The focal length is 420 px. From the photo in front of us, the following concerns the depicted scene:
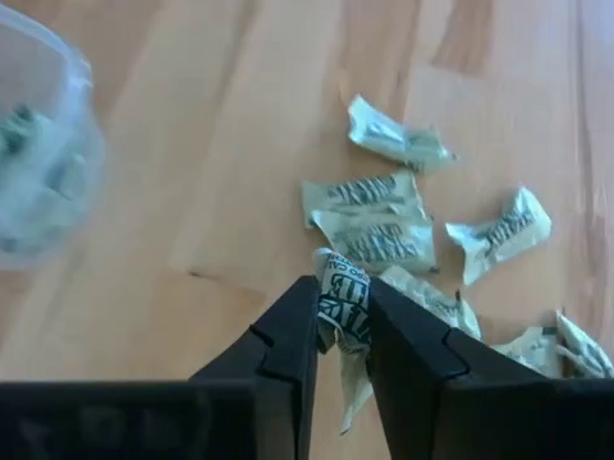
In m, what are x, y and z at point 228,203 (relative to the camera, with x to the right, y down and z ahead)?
(-0.034, -0.011, 0.182)

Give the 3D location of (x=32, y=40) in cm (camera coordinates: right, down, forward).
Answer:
(-9.1, -6.3, 13.8)

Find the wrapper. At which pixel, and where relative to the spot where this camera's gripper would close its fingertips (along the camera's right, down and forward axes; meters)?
(340, 276), offset (-0.003, -0.007, -0.007)

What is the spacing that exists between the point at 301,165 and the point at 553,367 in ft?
0.454

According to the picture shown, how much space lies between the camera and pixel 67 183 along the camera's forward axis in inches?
6.42

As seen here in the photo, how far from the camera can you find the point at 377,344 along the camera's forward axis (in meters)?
0.089

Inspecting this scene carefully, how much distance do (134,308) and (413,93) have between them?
0.167 m

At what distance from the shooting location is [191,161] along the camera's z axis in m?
0.186

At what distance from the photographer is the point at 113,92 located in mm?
192

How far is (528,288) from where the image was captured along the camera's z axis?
0.615 ft

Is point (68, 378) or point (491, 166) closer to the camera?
point (68, 378)

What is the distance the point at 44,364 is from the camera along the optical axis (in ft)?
0.498

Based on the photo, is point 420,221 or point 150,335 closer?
point 150,335

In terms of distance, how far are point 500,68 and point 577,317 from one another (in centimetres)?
13.7

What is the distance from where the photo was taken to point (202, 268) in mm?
171

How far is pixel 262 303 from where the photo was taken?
170 mm

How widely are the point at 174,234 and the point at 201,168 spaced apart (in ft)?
0.107

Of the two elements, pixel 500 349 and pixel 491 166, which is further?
pixel 491 166
